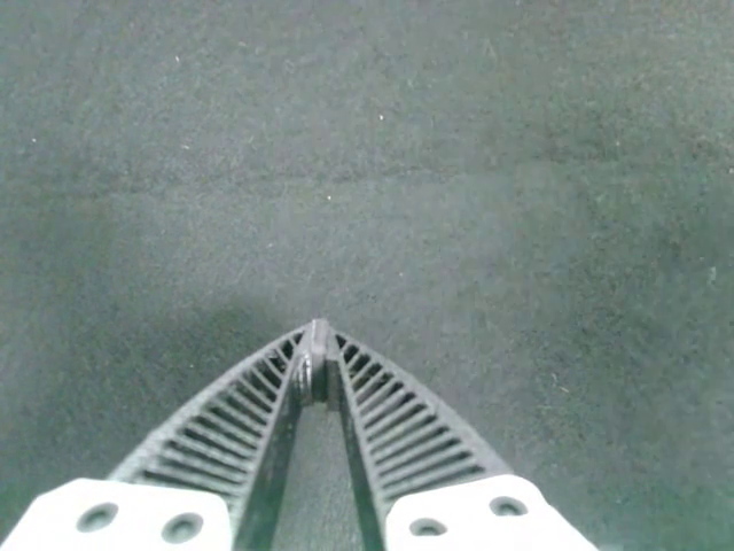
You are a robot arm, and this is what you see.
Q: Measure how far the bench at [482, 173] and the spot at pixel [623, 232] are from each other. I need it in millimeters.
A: The spot at pixel [623, 232] lies at a distance from the bench at [482, 173] of about 47 millimetres.
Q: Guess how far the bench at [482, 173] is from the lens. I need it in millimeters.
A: The distance from the camera to the bench at [482, 173] is 172 millimetres.
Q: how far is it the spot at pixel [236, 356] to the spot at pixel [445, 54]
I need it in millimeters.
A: In the real scene, the spot at pixel [236, 356] and the spot at pixel [445, 54] are separated by 128 millimetres, point to point.
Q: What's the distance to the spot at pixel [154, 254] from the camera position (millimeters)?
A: From where the picture was taken, the spot at pixel [154, 254] is about 170 millimetres away.
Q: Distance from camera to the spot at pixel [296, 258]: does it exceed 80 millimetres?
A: Yes
